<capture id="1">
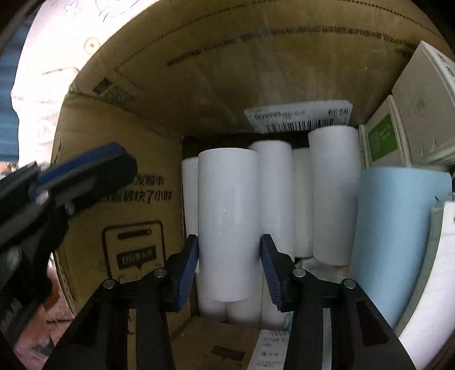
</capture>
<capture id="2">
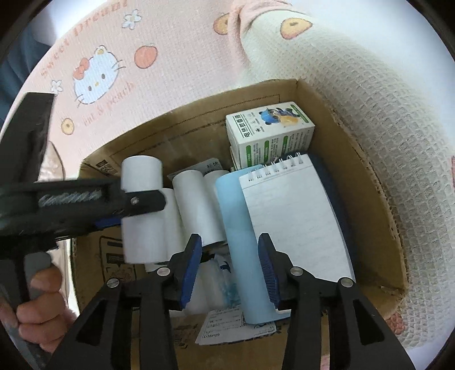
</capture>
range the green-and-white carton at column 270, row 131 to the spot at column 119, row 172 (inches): 8.2
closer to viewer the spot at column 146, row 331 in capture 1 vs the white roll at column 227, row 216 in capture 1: spot at column 146, row 331 in capture 1
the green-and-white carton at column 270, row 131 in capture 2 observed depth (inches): 6.6
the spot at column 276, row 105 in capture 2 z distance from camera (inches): 7.2
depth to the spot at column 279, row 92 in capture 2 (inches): 7.0
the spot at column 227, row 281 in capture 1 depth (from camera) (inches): 3.9
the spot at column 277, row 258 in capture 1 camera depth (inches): 3.6
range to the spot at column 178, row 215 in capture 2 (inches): 8.6
